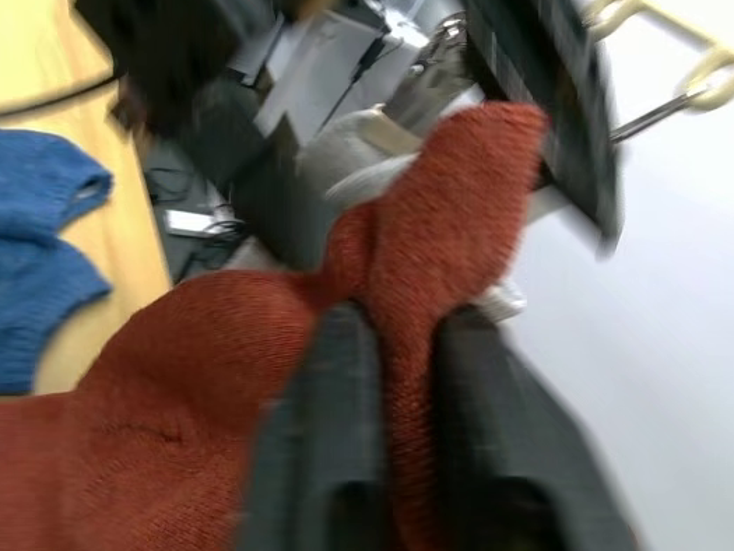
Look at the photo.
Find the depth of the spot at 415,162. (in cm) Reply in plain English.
From where the picture was taken, the spot at 415,162 is about 8.4 centimeters away.
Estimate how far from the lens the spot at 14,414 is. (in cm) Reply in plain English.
In this image, the depth of the spot at 14,414 is roughly 22.7 centimeters.
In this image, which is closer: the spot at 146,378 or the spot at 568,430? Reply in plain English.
Between the spot at 146,378 and the spot at 568,430, the one more in the foreground is the spot at 568,430.
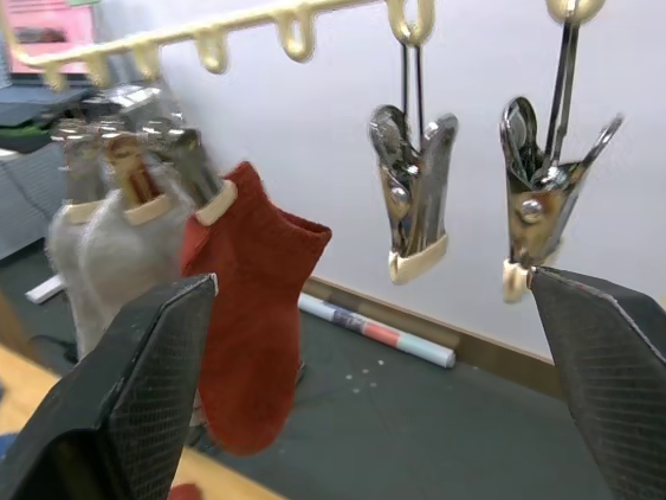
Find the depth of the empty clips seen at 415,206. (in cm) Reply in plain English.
From where the picture was taken, the empty clips seen at 415,206 is about 15.9 centimeters away.
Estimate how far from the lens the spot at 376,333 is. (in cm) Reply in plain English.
In this image, the depth of the spot at 376,333 is roughly 125.1 centimeters.
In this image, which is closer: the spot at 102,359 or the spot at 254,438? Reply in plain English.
Between the spot at 102,359 and the spot at 254,438, the one more in the foreground is the spot at 102,359.
